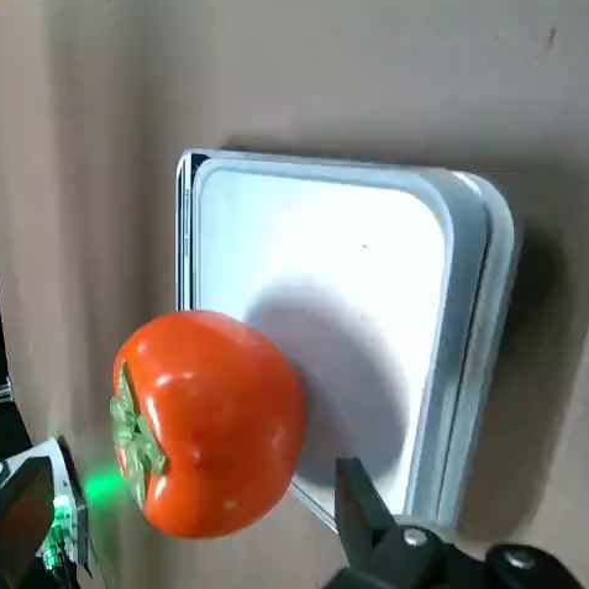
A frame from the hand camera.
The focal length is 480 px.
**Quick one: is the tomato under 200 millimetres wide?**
yes

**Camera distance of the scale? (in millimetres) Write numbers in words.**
one hundred seventy-two millimetres

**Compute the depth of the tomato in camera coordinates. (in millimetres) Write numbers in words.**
one hundred sixty-two millimetres

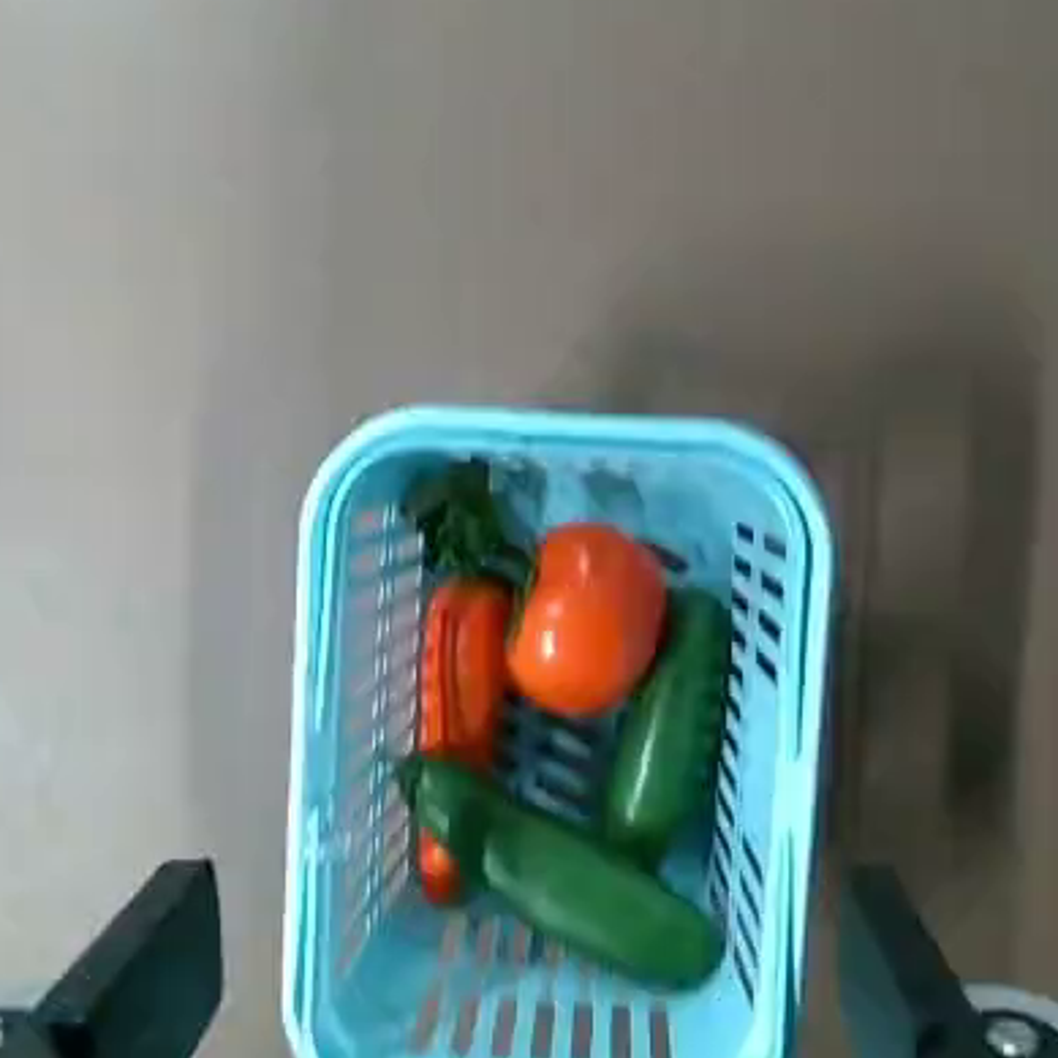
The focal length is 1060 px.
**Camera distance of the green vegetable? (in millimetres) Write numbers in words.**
four hundred seventy-four millimetres

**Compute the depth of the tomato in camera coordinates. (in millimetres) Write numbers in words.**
four hundred sixty-five millimetres

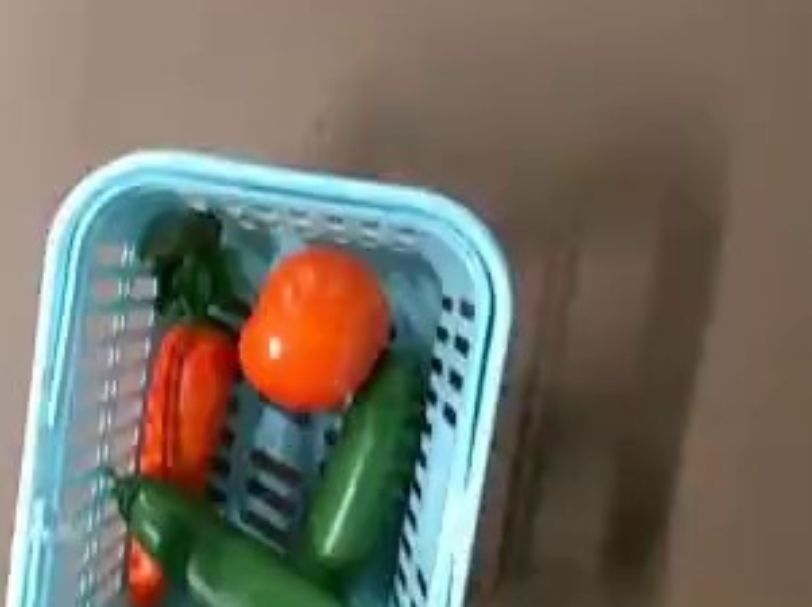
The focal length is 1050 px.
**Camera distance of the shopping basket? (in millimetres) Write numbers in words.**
six hundred four millimetres

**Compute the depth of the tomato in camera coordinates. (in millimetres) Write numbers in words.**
five hundred twenty-one millimetres

